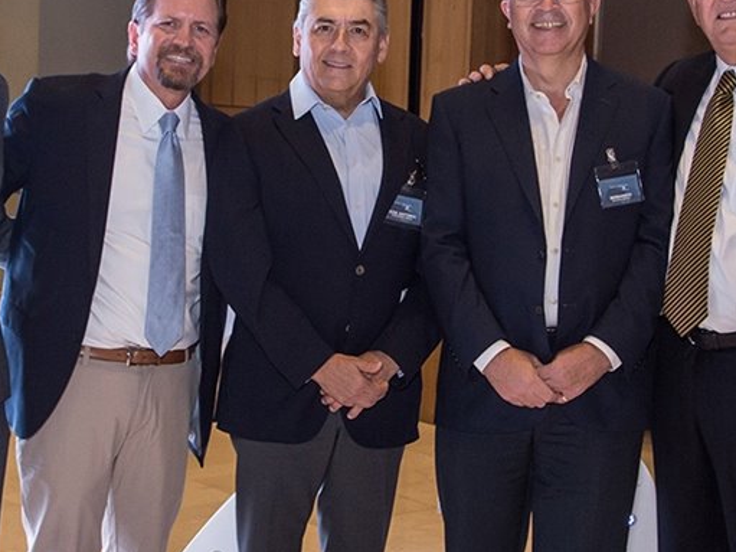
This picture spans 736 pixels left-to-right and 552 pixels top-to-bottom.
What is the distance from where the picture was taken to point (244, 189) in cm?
313

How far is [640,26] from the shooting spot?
23.4 ft

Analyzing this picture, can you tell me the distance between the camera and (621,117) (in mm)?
3054

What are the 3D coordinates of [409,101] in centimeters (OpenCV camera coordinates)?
(21, -86, 708)

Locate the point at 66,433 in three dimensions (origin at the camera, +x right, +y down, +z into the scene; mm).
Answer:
(-648, 337, 3115)

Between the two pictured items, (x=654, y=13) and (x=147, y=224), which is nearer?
(x=147, y=224)

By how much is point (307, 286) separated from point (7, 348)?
26.3 inches

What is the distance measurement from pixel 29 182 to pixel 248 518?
880 millimetres

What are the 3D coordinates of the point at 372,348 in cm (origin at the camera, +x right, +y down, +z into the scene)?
(1, 16, 321)

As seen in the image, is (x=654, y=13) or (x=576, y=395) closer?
(x=576, y=395)

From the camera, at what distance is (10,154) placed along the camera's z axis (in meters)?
3.15

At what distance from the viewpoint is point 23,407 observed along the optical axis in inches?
121

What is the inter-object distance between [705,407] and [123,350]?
125cm

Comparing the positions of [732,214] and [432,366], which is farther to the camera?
[432,366]

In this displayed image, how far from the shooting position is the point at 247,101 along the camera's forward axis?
9.15 metres

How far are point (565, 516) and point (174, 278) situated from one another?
3.19ft

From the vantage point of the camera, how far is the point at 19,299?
3116 mm

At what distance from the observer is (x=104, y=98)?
3.11m

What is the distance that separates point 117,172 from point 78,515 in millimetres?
747

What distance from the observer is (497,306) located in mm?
3054

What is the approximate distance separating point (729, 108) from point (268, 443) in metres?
1.23
